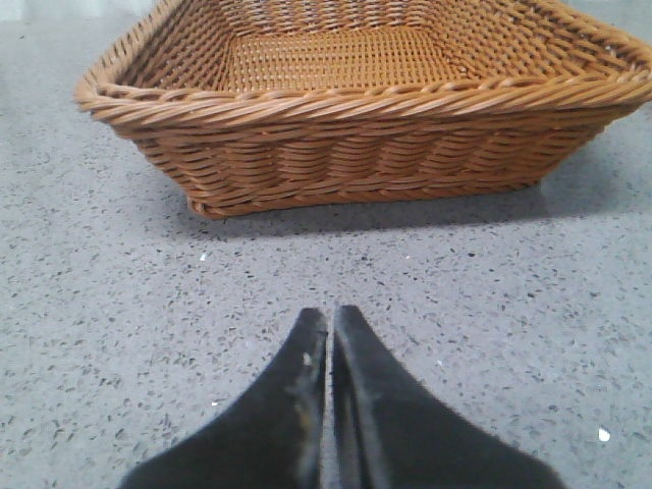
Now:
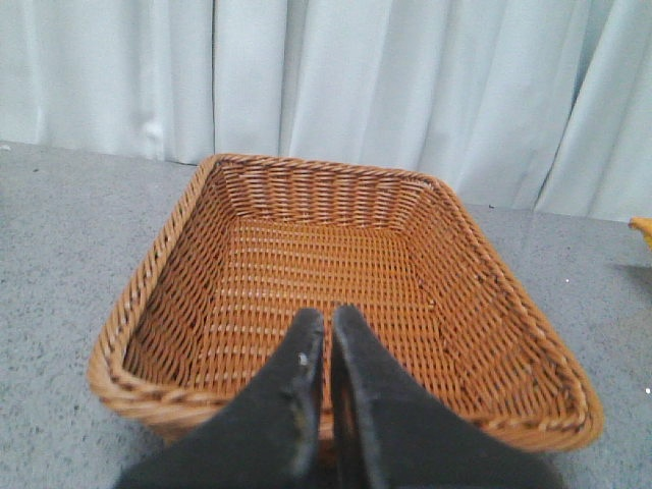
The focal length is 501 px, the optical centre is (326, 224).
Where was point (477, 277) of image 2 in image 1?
[512, 19]
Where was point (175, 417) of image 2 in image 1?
[177, 110]
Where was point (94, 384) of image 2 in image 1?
[80, 100]
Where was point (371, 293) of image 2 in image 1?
[394, 73]
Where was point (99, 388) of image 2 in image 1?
[86, 101]
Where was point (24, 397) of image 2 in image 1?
[36, 190]
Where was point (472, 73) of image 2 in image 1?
out of view
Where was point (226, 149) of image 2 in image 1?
out of view
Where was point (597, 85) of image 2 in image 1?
out of view
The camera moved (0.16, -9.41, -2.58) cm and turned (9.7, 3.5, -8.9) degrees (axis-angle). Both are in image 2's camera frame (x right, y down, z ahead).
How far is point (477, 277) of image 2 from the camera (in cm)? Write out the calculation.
Same point in image 1: (512, 19)
Lens distortion: small
Corrected for the turn = (512, 19) rotated by (-9.7, -3.5, 8.9) degrees = (491, 142)
Disparity in y = 142 − 277 = -135 px
Pixels from centre = 142 − 224 = -82 px
Depth = (focal length × move down − pixels from centre × move ahead) ÷ disparity = (501 × (-9.41) − (-82) × (-2.58)) ÷ (-135) = (-4714.41 − 211.56) ÷ (-135) = -4925.97 ÷ (-135) = 36.5 cm
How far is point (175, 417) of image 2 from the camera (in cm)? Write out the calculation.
Same point in image 1: (177, 110)
Lens distortion: small
Corrected for the turn = (177, 110) rotated by (-9.7, -3.5, 8.9) degrees = (161, 171)
Disparity in y = 171 − 417 = -246 px
Pixels from centre = 171 − 224 = -53 px
Depth = (focal length × move down − pixels from centre × move ahead) ÷ disparity = (501 × (-9.41) − (-53) × (-2.58)) ÷ (-246) = (-4714.41 − 136.74) ÷ (-246) = -4851.15 ÷ (-246) = 19.7 cm
